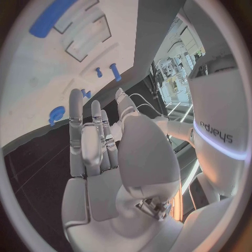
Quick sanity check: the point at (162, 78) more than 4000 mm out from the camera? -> No
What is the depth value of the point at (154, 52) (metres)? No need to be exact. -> 0.24
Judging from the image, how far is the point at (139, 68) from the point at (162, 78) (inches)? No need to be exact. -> 121
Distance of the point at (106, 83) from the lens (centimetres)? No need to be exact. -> 29
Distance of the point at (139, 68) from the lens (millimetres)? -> 344
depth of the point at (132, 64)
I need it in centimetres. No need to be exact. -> 26
